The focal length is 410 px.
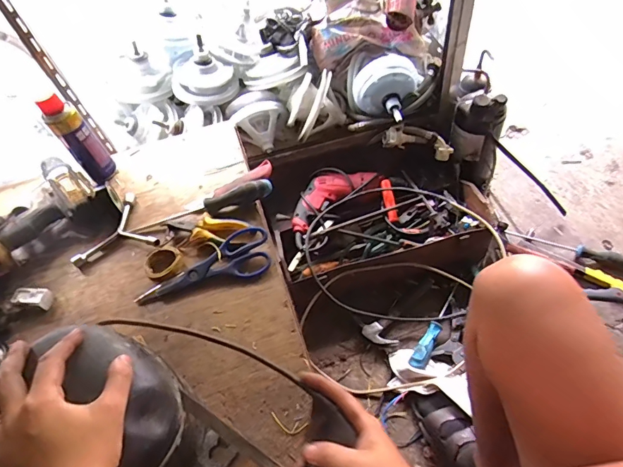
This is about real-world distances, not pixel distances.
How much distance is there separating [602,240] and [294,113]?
0.808 meters

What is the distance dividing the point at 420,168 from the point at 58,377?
81.8 centimetres

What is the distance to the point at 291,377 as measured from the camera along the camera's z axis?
1.361 ft

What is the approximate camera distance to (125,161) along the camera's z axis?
2.685ft

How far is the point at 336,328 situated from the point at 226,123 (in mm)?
487

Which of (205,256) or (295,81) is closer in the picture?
(205,256)

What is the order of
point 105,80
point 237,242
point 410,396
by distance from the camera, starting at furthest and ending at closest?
point 105,80 → point 410,396 → point 237,242

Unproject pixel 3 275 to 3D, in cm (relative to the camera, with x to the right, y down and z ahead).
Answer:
(-46.9, 6.4, 66.9)

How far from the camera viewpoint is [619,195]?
1.018m

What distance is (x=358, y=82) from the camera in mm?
950

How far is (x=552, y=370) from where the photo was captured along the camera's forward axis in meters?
0.404

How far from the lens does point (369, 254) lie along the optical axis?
0.937 meters

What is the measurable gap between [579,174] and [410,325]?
66.2 cm

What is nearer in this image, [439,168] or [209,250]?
[209,250]

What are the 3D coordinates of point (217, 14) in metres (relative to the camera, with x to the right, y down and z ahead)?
(-0.213, -0.502, 0.965)

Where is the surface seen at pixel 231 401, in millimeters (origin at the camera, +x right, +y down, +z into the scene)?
(-100, 212, 533)

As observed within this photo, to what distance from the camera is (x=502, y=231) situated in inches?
36.49

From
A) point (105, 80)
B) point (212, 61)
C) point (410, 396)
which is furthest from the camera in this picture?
point (105, 80)

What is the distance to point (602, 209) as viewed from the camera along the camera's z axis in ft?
3.288

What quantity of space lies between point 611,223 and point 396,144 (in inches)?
22.52

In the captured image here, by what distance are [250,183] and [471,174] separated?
612mm

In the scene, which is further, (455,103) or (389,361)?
(455,103)

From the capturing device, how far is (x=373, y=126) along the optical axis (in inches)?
37.42
